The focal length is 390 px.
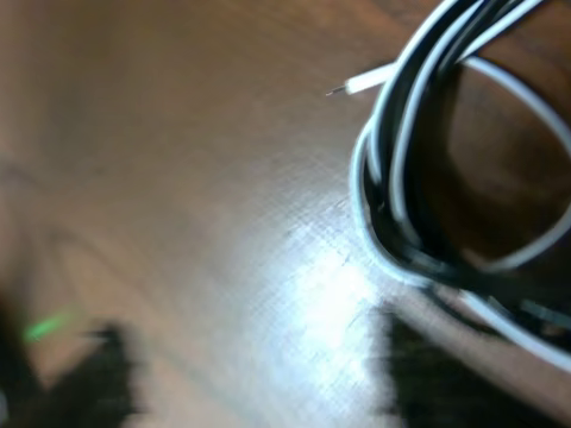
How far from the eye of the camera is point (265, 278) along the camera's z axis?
0.186 meters

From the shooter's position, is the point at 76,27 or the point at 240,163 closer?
the point at 240,163

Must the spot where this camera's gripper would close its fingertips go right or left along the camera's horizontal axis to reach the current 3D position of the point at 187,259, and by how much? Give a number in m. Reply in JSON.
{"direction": "left", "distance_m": 0.045}

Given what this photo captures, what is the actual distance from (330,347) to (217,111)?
0.397ft

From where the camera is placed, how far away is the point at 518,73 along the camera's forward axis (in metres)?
0.124

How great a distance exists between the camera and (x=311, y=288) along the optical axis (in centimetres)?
17.5

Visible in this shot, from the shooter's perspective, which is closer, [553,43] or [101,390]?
[101,390]

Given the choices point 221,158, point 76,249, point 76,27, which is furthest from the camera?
point 76,249

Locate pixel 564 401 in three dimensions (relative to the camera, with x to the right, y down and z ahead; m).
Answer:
(0.090, 0.061, 0.135)

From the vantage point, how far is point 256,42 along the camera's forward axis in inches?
6.50

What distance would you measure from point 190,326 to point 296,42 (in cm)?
16.0

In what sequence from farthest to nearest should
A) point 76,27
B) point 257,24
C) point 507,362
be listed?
point 76,27, point 257,24, point 507,362

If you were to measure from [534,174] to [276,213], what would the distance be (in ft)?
0.314

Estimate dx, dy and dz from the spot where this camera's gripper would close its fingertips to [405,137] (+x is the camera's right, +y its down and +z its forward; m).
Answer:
(0.048, -0.059, 0.034)

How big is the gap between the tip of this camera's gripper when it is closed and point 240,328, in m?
0.109

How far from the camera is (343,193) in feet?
0.520

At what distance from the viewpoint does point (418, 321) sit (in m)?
0.153

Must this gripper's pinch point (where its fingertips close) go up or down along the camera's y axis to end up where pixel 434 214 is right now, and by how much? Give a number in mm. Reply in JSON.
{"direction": "up", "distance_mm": 34}

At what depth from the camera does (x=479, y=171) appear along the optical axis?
0.134m

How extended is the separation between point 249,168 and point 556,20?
0.384 ft

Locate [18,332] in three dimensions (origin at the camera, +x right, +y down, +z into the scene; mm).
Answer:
(-259, 115, 348)

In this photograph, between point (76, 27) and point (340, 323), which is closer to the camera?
point (340, 323)

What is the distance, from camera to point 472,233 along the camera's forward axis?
13.8cm

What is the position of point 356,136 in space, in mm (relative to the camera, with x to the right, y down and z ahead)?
(27, -30, 152)

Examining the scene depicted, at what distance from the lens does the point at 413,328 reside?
0.155 m

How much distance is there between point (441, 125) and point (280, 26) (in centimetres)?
7.6
